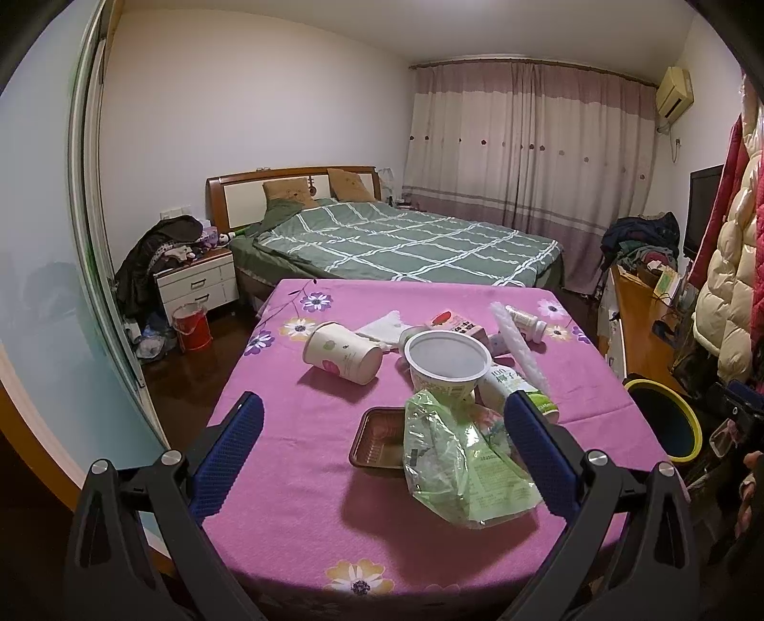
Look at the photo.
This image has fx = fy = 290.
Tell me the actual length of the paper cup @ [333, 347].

~101 mm

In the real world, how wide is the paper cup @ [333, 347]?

~60 mm

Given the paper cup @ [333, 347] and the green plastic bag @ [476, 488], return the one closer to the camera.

The green plastic bag

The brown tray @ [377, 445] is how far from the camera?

~269 mm

